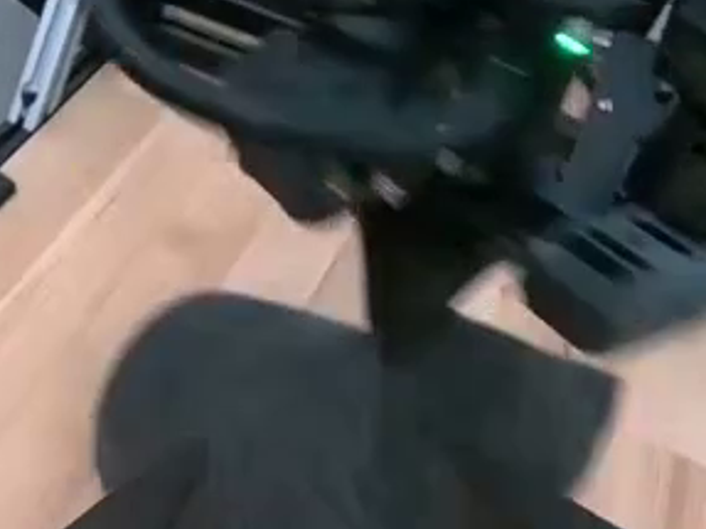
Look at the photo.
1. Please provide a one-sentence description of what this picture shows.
The picture is a blurred view looking down past dark, mechanical-looking equipment and a broad dark grey shape towards a light wood-look surface.
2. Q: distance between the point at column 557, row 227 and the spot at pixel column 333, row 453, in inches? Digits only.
6.8
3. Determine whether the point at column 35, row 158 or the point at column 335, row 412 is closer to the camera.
point at column 335, row 412
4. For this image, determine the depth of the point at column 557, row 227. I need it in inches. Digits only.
9.1
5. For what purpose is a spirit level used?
A spirit level is used to check whether a surface is perfectly horizontal or vertical.
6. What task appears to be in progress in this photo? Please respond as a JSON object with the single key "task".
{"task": "unclear; no definite task can be identified"}
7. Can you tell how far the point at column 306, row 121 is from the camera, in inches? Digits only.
7.9
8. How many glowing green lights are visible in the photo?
There is one glowing green light.
